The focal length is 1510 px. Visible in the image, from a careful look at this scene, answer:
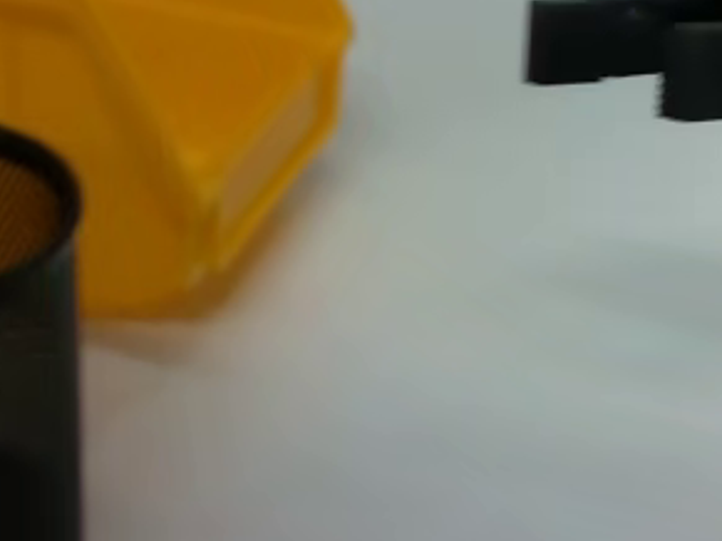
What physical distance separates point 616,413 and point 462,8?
0.314 metres

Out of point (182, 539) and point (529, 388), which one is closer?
point (182, 539)

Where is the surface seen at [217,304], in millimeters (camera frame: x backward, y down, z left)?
(-487, 11, 46)

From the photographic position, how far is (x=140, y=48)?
54.6 centimetres

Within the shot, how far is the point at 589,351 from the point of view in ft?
1.572

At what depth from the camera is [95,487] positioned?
1.340ft

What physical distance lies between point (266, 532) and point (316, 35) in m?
0.195

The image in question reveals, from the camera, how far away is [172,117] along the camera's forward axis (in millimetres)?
554

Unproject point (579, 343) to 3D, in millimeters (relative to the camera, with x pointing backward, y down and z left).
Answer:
(-483, 23, -70)

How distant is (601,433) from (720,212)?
0.153 metres

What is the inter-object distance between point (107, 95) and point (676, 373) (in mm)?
196

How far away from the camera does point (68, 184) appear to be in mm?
336

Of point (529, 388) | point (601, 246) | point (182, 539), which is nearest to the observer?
point (182, 539)

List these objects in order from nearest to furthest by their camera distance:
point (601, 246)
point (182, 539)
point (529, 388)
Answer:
point (182, 539)
point (529, 388)
point (601, 246)

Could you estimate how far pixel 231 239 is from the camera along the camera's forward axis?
455 mm

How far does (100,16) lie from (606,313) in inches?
7.76

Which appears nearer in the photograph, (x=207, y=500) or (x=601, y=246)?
(x=207, y=500)

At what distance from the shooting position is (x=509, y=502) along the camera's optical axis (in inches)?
16.36

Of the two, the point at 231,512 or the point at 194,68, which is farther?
the point at 194,68

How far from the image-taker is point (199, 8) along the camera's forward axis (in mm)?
532

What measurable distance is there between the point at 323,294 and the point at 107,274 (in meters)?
0.078

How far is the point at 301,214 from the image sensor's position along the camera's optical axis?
0.539 meters

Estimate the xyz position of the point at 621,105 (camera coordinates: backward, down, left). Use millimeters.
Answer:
(-638, -70, -111)
